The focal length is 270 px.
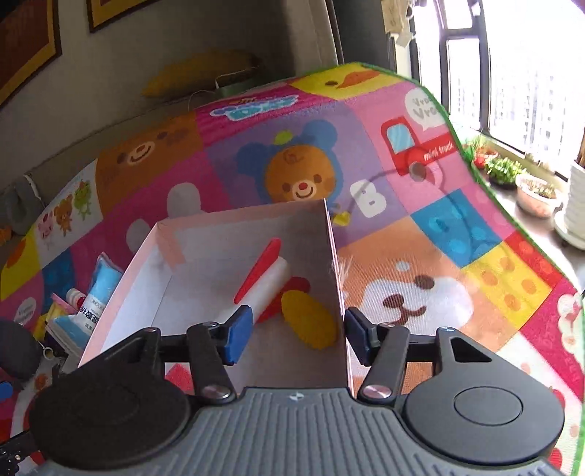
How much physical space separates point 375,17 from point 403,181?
2.325ft

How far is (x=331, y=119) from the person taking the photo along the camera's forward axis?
0.32 meters

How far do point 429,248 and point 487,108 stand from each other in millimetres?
2485

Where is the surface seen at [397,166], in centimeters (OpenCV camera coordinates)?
(13.3, -10.4, 33.4)

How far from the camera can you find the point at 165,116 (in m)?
0.82

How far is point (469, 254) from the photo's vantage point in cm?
27.9

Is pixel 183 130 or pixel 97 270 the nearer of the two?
pixel 97 270

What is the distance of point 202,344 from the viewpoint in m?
0.08

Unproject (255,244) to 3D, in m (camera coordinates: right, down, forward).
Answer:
(-0.045, -0.001, 0.293)

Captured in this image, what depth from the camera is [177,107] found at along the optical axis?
2.664 feet

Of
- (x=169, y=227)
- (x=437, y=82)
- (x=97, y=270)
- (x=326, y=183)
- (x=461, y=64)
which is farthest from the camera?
(x=437, y=82)

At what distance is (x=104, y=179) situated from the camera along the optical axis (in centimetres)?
34.2

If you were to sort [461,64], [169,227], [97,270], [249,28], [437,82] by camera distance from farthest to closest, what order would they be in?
[437,82] > [461,64] > [249,28] > [169,227] > [97,270]

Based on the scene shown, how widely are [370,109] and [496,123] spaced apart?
245.3 cm

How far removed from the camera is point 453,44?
184.2 centimetres

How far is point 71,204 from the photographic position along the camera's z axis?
341 mm

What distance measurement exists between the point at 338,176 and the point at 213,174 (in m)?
0.16

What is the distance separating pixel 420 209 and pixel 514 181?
65.59 inches

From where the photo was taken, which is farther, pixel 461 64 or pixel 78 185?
pixel 461 64

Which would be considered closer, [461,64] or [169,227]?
[169,227]

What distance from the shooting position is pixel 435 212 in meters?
0.32

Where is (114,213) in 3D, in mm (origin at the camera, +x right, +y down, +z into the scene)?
(-268, -47, 335)

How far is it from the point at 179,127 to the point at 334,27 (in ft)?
1.26
